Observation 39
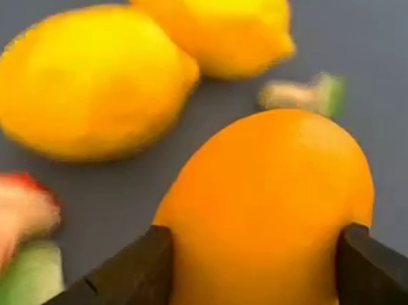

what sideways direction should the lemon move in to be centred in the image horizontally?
right

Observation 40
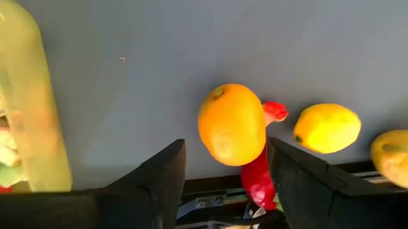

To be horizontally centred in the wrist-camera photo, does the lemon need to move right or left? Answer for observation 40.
left

